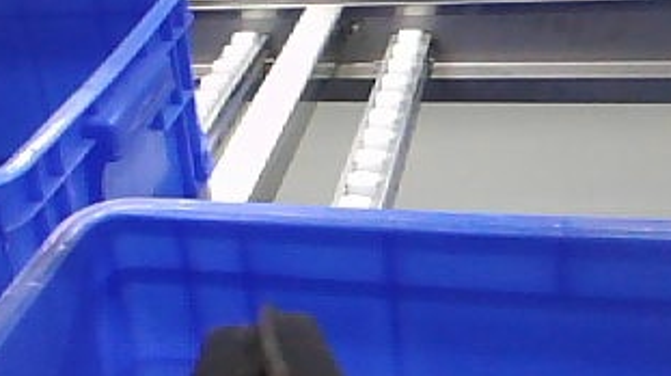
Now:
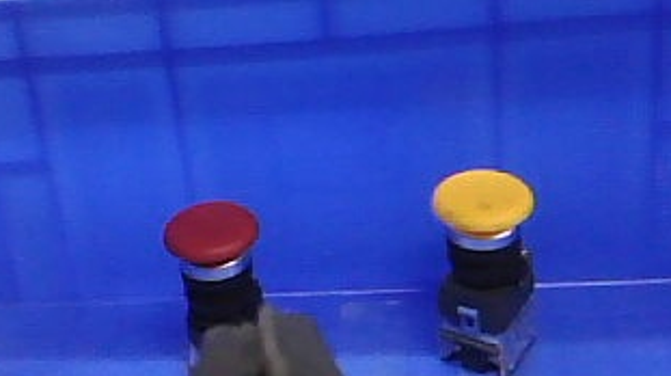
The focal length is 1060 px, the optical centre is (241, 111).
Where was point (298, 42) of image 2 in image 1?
[531, 293]
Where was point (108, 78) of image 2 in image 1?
[330, 302]
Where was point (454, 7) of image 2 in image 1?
out of view
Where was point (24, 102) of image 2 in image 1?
[244, 312]
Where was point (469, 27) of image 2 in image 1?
out of view
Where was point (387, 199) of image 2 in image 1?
out of view
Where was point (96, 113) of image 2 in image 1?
hidden
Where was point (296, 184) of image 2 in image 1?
out of view
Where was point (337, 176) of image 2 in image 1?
out of view
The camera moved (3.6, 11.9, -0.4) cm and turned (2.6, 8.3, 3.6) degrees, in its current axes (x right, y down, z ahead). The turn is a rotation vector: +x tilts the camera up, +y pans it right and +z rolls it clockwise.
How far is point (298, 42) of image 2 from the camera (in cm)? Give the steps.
Match in image 1: (531, 293)
Lens distortion: small
Without the rotation = (531, 293) rotated by (-2.6, -8.3, -3.6) degrees = (385, 323)
Shift in y = 323 - 42 = 281 px
Pixels from centre = 323 - 111 = 212 px
Depth = (focal length · move down - pixels from centre · move ahead) / shift = (1060 · 11.9 - 212 · (-0.4)) / 281 = (12614 - (-84.8)) / 281 = 12698.8 / 281 = 45.2 cm
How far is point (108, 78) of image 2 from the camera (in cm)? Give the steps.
Match in image 1: (330, 302)
Lens distortion: small
Without the rotation = (330, 302) rotated by (-2.6, -8.3, -3.6) degrees = (190, 350)
Shift in y = 350 - 78 = 272 px
Pixels from centre = 350 - 111 = 239 px
Depth = (focal length · move down - pixels from centre · move ahead) / shift = (1060 · 11.9 - 239 · (-0.4)) / 272 = (12614 - (-95.6)) / 272 = 12709.6 / 272 = 46.7 cm
